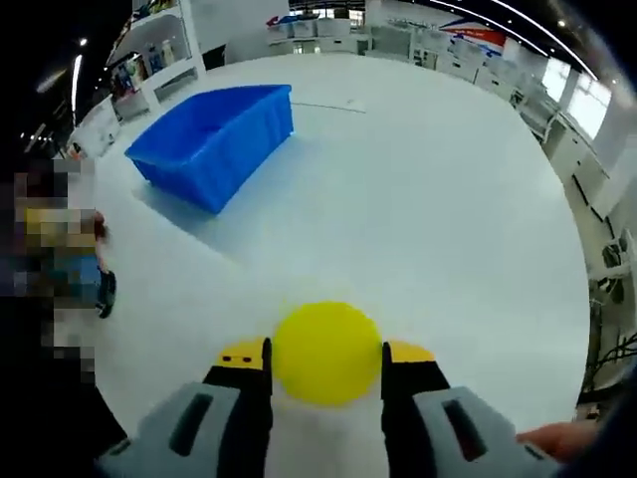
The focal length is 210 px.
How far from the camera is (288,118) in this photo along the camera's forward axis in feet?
0.777

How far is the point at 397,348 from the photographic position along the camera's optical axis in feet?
0.298

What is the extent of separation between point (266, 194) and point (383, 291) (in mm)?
149

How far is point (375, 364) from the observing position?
104 mm

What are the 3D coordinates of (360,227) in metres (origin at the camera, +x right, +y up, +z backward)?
(0.028, 0.011, -0.186)

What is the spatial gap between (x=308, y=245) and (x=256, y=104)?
0.157m

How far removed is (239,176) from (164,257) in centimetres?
12.3

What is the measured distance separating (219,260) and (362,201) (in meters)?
0.147

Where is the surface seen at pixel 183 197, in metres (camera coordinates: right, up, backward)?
(-0.176, 0.051, -0.205)

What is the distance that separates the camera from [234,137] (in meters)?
0.168

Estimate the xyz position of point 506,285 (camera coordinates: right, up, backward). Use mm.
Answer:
(174, -45, -148)

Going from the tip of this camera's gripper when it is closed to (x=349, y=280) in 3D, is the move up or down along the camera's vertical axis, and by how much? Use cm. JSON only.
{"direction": "up", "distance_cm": 2.4}

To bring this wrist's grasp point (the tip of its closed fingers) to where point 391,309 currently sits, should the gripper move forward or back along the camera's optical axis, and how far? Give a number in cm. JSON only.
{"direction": "forward", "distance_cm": 2.1}

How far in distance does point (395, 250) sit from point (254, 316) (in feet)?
0.420

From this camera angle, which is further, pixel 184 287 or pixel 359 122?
pixel 359 122

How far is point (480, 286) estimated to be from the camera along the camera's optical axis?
151 mm

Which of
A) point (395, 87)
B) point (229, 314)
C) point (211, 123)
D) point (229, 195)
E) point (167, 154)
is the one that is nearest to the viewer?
point (229, 314)

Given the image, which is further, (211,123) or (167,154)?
(211,123)

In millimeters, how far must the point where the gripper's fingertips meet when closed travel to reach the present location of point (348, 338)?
16

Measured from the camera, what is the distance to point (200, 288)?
160mm

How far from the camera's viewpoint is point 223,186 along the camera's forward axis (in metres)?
0.187

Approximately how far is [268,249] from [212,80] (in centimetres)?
89.6

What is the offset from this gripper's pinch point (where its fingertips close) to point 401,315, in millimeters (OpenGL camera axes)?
(44, -2, -18)

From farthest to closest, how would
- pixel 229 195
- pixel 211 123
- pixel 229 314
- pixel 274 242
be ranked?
pixel 211 123, pixel 229 195, pixel 274 242, pixel 229 314

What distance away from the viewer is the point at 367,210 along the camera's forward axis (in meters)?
0.195

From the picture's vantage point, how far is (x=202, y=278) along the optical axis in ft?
0.540
